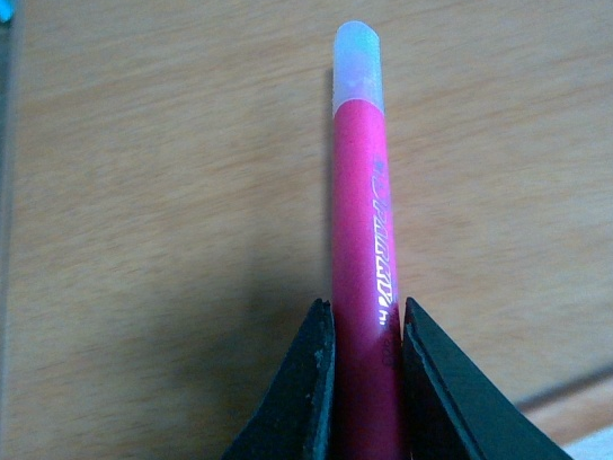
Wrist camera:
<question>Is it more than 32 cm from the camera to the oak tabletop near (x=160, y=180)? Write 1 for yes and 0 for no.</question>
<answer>0</answer>
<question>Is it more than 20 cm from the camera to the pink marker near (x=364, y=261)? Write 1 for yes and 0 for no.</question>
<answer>0</answer>
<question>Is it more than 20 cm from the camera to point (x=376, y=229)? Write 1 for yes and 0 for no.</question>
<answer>0</answer>
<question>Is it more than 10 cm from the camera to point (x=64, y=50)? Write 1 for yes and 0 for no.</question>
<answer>1</answer>
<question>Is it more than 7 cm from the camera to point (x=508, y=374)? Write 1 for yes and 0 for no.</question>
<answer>1</answer>
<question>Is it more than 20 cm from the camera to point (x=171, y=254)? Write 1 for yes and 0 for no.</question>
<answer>0</answer>
